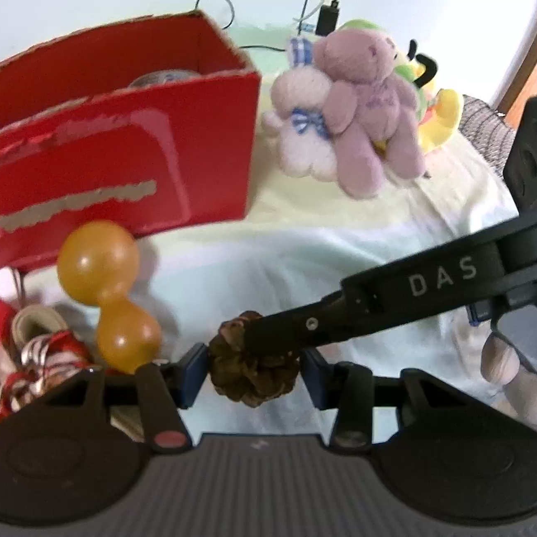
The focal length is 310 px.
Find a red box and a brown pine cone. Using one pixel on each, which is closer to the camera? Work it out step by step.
Red box: pixel (51, 124), depth: about 11.6 cm
Brown pine cone: pixel (246, 383), depth: about 14.2 cm
Comparison: 11.6 < 14.2
Answer: red box
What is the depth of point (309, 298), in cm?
22.3
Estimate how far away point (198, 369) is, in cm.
12.6
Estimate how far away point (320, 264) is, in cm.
23.7
